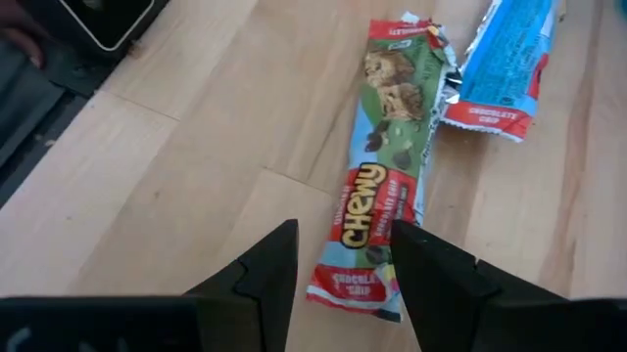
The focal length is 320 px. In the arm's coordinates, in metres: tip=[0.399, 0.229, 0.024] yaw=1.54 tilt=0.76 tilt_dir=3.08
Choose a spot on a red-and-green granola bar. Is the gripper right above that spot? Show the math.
Red-and-green granola bar: pixel (385, 181)
Spot straight below the gripper: (345, 234)
Error right in the image ≈ 0.014 m
Error up in the image ≈ 0.018 m
Image right, in the arm's axes = (cos(yaw), sin(yaw)) = (cos(1.54), sin(1.54)) = (0.031, 1.000)
Image up, in the arm's axes = (-sin(yaw), cos(yaw)) = (-1.000, 0.031)
Move = error right × image right + error up × image up = 0.014 × (0.031, 1.000) + 0.018 × (-1.000, 0.031) = (-0.018, 0.015) m
Target = tip + move = (0.399, 0.229) + (-0.018, 0.015) = (0.381, 0.244) m
Distance to move = √((-0.018)² + 0.015²) = 0.023 m
Lined up (within 0.02 m)? 0.023 ≥ 0.02, so no
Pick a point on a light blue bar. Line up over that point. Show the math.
Light blue bar: pixel (509, 59)
Spot straight below the gripper: (345, 234)
Error right in the image ≈ 0.072 m
Error up in the image ≈ 0.073 m
Image right, in the arm's axes = (cos(yaw), sin(yaw)) = (cos(1.54), sin(1.54)) = (0.031, 1.000)
Image up, in the arm's axes = (-sin(yaw), cos(yaw)) = (-1.000, 0.031)
Move = error right × image right + error up × image up = 0.072 × (0.031, 1.000) + 0.073 × (-1.000, 0.031) = (-0.071, 0.074) m
Target = tip + move = (0.399, 0.229) + (-0.071, 0.074) = (0.328, 0.303) m
Distance to move = √((-0.071)² + 0.074²) = 0.103 m
Lined up before the move (within 0.02 m)? 0.103 ≥ 0.02, so no
